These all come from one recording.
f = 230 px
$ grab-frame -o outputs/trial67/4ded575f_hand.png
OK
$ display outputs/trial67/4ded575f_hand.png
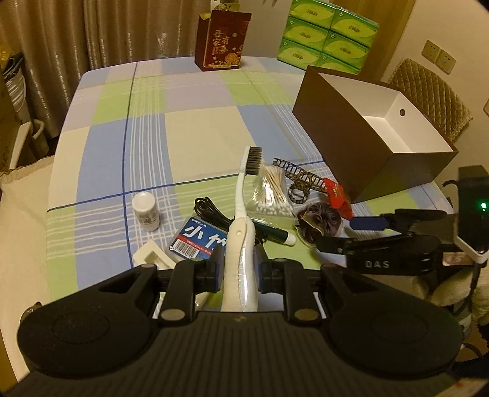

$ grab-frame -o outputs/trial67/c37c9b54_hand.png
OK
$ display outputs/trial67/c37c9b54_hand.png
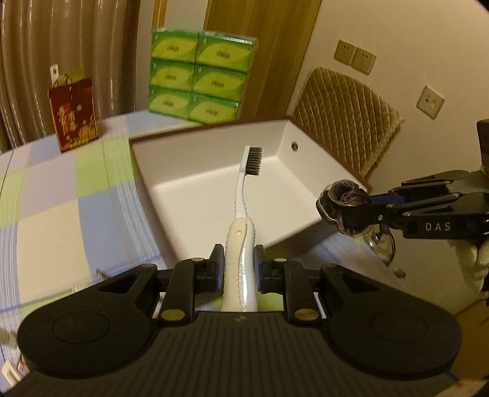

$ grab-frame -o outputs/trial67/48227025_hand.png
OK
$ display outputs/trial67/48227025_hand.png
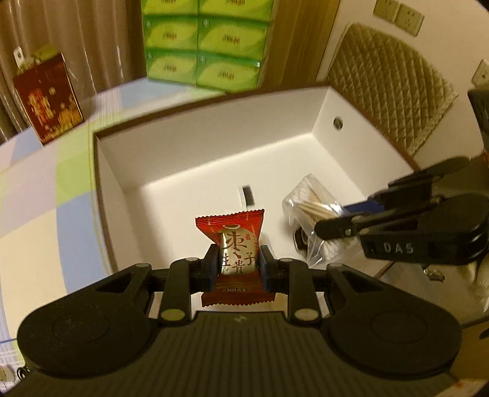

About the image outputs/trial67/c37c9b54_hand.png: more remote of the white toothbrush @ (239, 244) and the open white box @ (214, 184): The open white box.
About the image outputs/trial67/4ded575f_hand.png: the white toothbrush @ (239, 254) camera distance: 14 cm.
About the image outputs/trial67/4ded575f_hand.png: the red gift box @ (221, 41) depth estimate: 45 cm.
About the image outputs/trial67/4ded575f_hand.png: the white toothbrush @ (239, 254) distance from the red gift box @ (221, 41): 51 cm.
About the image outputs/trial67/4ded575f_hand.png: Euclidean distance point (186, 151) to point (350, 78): 38 cm.
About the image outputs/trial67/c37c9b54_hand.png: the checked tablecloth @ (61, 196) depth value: 34 cm.
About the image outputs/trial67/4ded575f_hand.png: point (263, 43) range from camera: 99 cm.
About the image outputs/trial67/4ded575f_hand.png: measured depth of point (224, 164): 34 cm.
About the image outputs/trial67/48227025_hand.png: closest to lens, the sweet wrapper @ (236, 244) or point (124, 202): The sweet wrapper @ (236, 244).
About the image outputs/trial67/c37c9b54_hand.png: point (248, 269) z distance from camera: 13 cm.
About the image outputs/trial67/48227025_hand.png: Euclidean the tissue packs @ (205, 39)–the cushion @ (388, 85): 54 cm.
